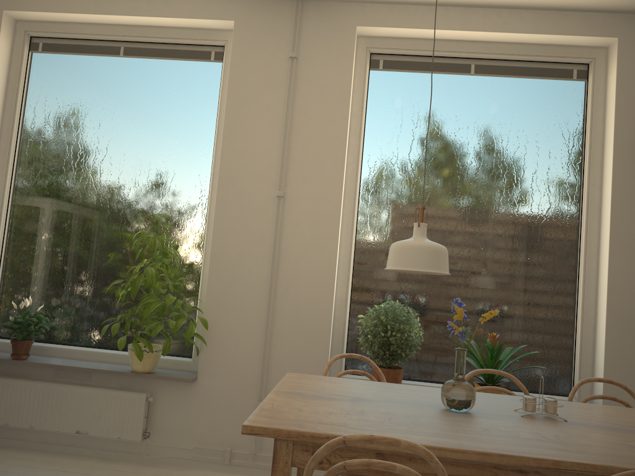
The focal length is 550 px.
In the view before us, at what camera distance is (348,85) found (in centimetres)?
338

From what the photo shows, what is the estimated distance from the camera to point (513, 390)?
3298 mm

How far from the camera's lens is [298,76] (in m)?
3.41

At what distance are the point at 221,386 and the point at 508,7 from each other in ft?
9.36

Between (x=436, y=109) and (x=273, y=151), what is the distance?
1.08 m

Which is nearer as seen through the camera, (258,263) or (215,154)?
(258,263)

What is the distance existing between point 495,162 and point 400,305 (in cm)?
110

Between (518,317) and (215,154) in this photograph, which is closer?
(518,317)

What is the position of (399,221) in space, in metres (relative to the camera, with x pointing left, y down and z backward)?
(-0.52, -0.08, -3.45)

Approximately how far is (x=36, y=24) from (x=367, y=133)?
2.37 meters

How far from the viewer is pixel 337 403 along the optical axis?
1848 millimetres

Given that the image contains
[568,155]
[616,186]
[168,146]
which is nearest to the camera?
[616,186]

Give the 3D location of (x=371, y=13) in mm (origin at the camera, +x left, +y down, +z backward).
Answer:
(-336, -1367, -3405)

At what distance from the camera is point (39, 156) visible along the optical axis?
369cm

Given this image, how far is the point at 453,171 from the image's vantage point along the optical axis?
345 centimetres

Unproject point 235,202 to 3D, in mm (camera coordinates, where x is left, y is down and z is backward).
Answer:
(499, -194, -3368)

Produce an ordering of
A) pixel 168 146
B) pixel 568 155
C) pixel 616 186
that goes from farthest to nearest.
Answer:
pixel 168 146 → pixel 568 155 → pixel 616 186

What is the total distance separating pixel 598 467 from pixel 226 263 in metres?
2.35

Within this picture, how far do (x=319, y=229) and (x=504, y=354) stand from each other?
132 cm

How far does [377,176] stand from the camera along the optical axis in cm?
349

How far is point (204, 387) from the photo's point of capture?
328 cm

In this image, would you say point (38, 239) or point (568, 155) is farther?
point (38, 239)

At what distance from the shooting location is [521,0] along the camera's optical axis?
322 centimetres
